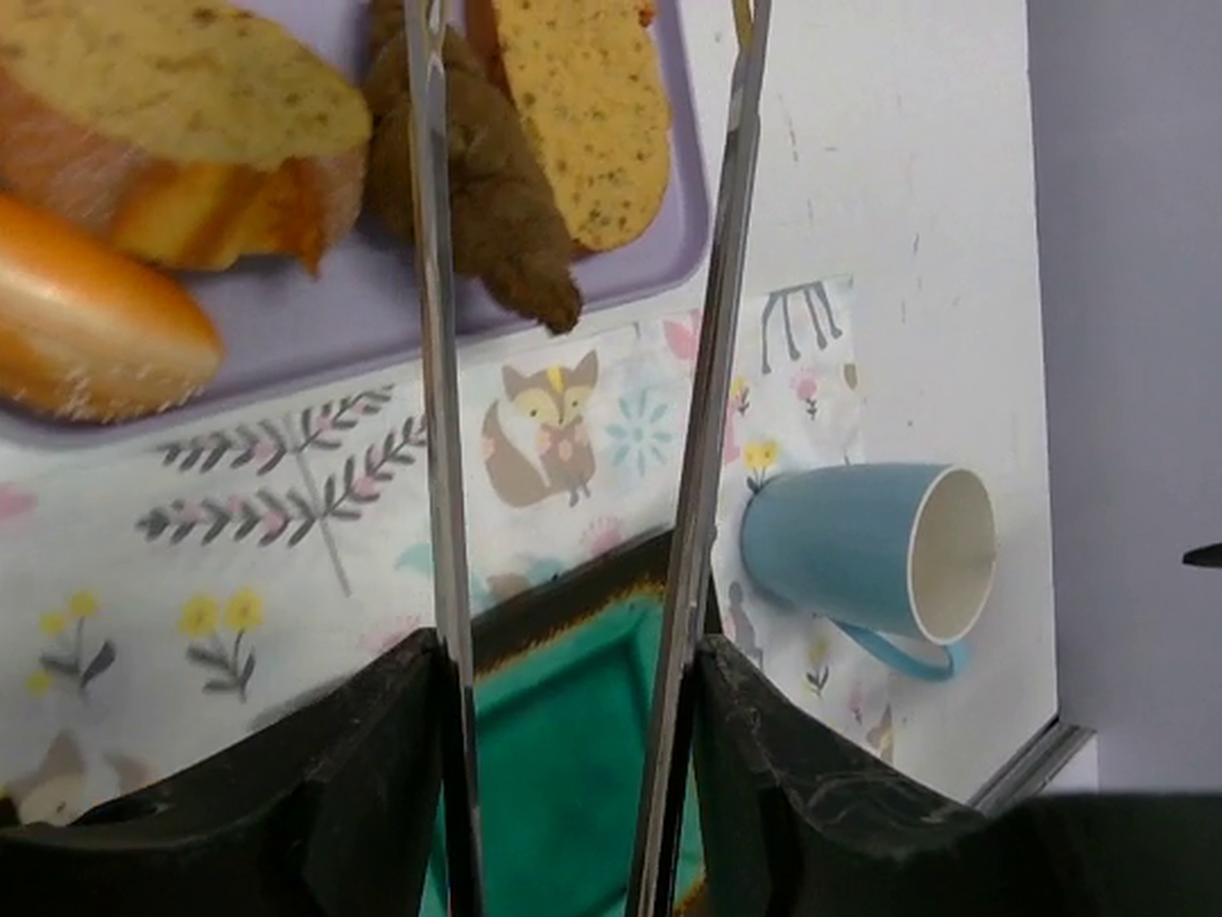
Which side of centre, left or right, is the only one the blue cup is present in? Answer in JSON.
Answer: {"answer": "right"}
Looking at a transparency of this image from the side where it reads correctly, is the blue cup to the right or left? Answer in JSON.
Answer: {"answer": "right"}
